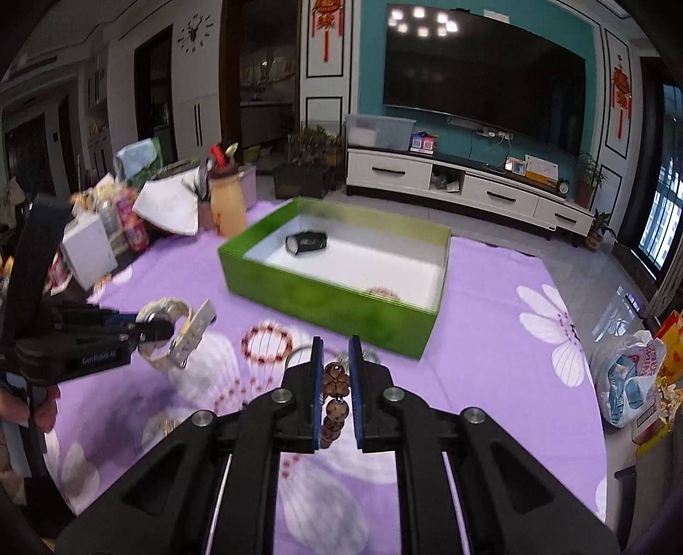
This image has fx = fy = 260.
1. By what amount is the spot at x=275, y=56 deeper than the spot at x=335, y=62?
[1] 387 mm
[2] 1356 mm
[3] 724 mm
[2] 1356 mm
2. By what amount is the spot at x=180, y=185 deeper than the spot at x=311, y=248?
[1] 18 mm
[2] 161 mm
[3] 77 mm
[4] 37 mm
[3] 77 mm
3. By what amount is the spot at x=214, y=164 deeper than the spot at x=230, y=354?
[1] 143 mm
[2] 233 mm
[2] 233 mm
